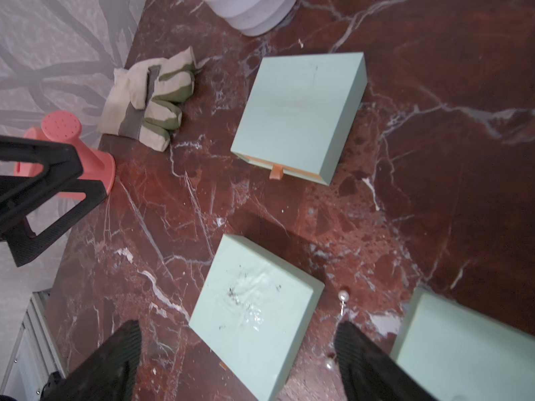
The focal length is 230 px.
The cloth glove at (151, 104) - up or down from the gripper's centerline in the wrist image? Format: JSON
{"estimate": "up"}
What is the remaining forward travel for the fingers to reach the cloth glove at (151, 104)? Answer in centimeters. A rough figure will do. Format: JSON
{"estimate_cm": 33}
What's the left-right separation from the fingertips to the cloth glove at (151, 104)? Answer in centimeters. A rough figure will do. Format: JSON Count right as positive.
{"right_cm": -14}
